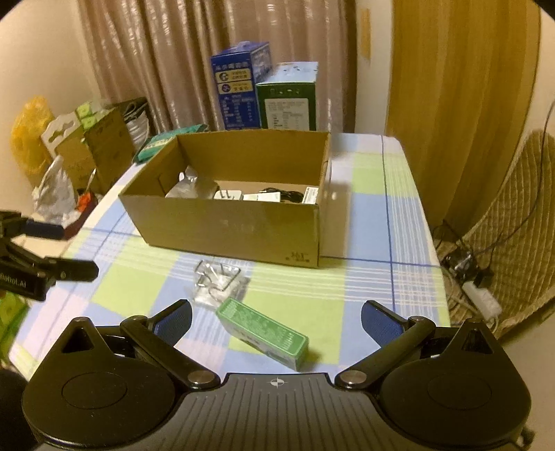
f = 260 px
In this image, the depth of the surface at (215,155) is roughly 20.8 inches.
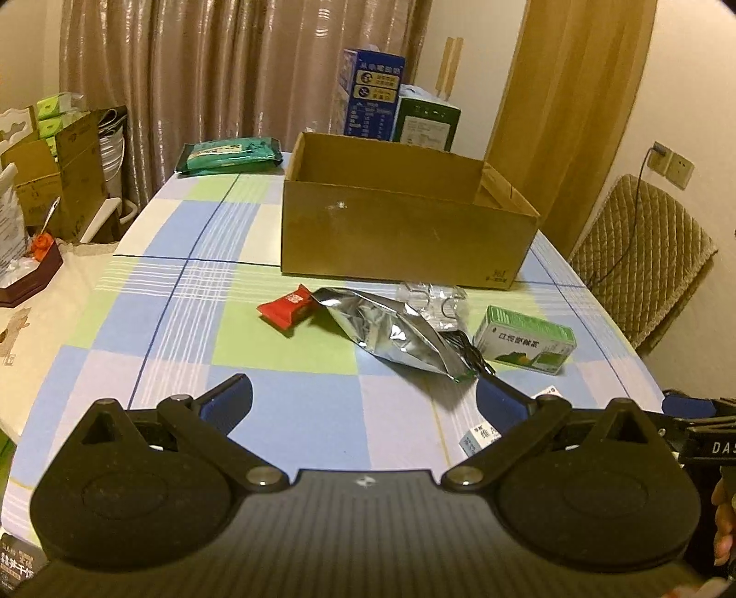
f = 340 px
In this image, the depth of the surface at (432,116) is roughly 22.8 inches.
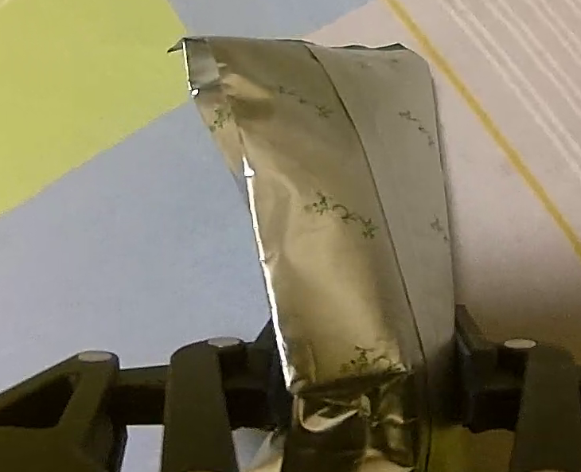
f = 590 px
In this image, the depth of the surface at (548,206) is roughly 7.2 inches.
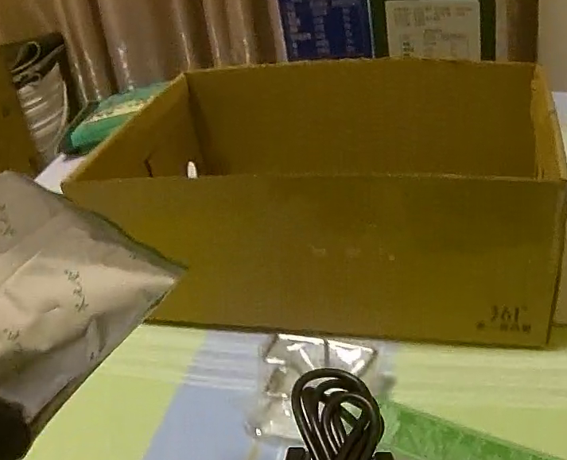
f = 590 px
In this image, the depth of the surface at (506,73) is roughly 18.4 inches.
